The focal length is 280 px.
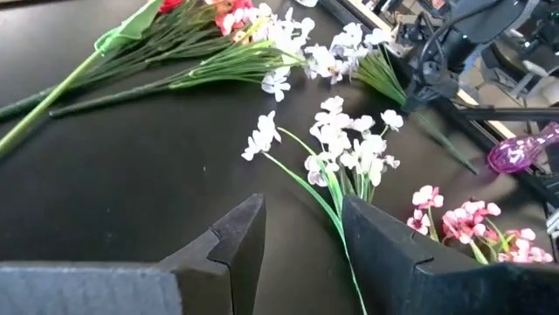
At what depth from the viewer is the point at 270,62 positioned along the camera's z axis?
0.352 meters

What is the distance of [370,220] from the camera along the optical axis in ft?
0.265

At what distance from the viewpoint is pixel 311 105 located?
0.387 meters

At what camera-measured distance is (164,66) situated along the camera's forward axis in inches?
12.12

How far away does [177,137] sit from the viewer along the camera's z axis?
0.876 feet

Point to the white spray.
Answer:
(340, 150)

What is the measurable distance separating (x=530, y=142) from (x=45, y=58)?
0.698m

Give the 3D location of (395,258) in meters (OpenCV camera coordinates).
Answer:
(0.027, 0.023, 0.067)

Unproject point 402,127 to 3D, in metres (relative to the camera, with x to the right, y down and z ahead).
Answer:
(0.199, -0.054, 0.465)

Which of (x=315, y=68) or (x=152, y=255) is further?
(x=315, y=68)

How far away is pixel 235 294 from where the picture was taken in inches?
2.47

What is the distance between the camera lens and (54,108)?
0.230 metres

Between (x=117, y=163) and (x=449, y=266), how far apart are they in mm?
241

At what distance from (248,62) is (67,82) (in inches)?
7.18

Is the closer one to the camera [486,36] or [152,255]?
[152,255]

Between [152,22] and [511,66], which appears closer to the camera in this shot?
[152,22]

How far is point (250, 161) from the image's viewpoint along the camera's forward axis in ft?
0.953

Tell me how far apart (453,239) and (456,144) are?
0.222m
